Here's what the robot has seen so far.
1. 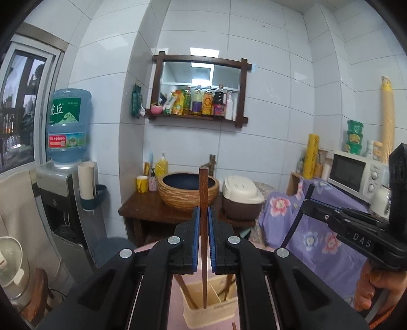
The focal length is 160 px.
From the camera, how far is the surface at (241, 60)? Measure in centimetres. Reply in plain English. The surface at (241, 60) lies at roughly 101.8 centimeters from the camera.
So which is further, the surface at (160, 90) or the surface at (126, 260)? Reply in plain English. From the camera's viewpoint, the farther of the surface at (160, 90) and the surface at (126, 260) is the surface at (160, 90).
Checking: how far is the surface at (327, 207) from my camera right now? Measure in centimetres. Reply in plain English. The surface at (327, 207) appears at a camera distance of 12.9 centimeters.
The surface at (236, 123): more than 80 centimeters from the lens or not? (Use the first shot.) Yep.
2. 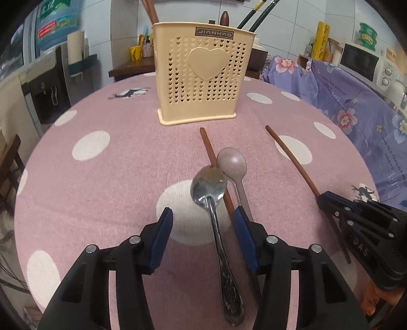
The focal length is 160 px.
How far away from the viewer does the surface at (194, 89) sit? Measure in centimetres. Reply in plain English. The distance between the camera and the surface at (194, 89) comes out to 20.1 centimeters.
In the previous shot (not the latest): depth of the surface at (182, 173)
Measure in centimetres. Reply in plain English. From where the picture was taken, the surface at (182, 173) is about 112.8 centimeters away.
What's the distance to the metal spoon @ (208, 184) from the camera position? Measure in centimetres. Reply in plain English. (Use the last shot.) The depth at the metal spoon @ (208, 184) is 14.5 centimeters.
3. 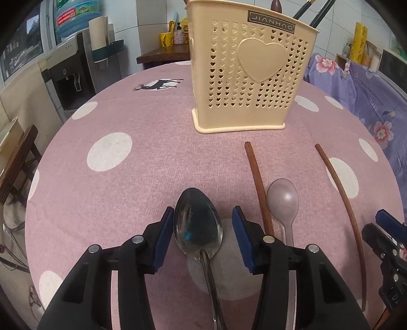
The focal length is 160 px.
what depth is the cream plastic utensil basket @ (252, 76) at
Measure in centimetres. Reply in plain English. The depth of the cream plastic utensil basket @ (252, 76) is 13.4 centimeters.
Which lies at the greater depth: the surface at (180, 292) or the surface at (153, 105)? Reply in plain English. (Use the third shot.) When the surface at (180, 292) and the surface at (153, 105) are compared by camera distance, the farther is the surface at (153, 105).
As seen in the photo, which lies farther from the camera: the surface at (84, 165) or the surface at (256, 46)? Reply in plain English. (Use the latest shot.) Seen from the camera, of the surface at (84, 165) and the surface at (256, 46) the further one is the surface at (84, 165).
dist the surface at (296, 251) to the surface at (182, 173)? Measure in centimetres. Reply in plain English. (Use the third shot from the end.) The distance from the surface at (296, 251) to the surface at (182, 173) is 94.2 centimeters.
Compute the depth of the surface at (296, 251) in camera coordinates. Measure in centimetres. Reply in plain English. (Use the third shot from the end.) The depth of the surface at (296, 251) is 73.6 centimeters.
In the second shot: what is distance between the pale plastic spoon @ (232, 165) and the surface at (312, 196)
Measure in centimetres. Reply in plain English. The Euclidean distance from the pale plastic spoon @ (232, 165) to the surface at (312, 196) measures 11.2 centimeters.
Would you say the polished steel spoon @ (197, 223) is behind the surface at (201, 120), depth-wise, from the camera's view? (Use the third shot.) Nope.
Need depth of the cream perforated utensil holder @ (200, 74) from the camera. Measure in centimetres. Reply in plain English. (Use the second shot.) From where the picture was taken, the cream perforated utensil holder @ (200, 74) is about 18.3 centimeters away.
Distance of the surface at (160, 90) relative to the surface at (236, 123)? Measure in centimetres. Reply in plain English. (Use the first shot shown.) The straight-line distance between the surface at (236, 123) and the surface at (160, 90) is 64.9 centimeters.
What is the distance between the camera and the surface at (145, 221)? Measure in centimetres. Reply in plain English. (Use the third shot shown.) The distance from the camera to the surface at (145, 221) is 12.4 centimeters.
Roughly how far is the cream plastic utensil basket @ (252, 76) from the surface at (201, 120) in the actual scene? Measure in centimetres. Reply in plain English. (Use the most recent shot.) The direct distance between the cream plastic utensil basket @ (252, 76) and the surface at (201, 120) works out to 7.9 centimeters.
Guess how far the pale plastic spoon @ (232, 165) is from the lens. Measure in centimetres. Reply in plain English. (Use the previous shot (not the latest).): The pale plastic spoon @ (232, 165) is at a depth of 16.9 centimeters.
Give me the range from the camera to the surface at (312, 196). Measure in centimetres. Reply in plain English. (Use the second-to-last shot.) Looking through the camera, the surface at (312, 196) is about 16.1 centimeters away.
